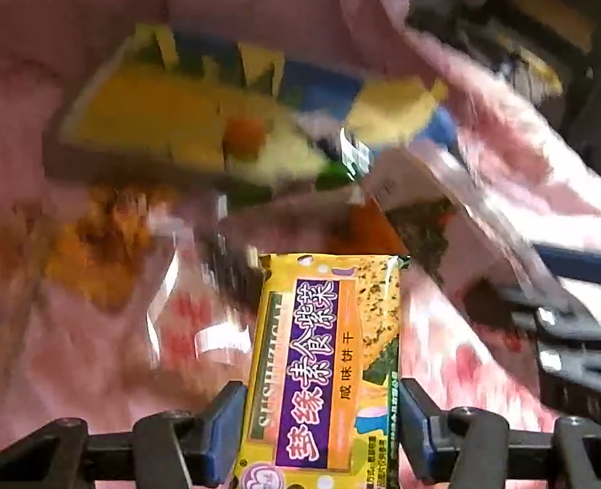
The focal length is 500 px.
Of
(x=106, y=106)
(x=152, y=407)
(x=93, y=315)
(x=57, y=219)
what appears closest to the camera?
(x=152, y=407)

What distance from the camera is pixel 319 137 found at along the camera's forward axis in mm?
438

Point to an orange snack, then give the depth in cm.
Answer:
(105,244), 28.2 cm

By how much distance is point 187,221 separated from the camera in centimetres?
32.0

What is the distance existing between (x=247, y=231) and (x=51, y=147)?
0.150 metres

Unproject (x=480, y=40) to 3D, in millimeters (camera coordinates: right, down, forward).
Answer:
(287, -333, 710)

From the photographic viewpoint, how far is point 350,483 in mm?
119

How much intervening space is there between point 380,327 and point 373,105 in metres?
0.427

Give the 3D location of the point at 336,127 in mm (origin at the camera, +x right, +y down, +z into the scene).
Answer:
(34, -112, 461)

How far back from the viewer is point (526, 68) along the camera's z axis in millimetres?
678

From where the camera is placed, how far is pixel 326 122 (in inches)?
18.22

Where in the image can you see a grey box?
[105,143]

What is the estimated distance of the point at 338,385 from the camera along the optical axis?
0.454 feet

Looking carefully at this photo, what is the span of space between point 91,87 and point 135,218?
16.9cm

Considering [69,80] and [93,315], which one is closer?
[93,315]

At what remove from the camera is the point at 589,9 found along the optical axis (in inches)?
28.70

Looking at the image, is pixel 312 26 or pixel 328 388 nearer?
pixel 328 388

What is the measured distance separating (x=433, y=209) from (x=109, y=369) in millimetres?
173

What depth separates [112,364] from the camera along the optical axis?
0.232m

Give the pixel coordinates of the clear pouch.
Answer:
(489, 217)
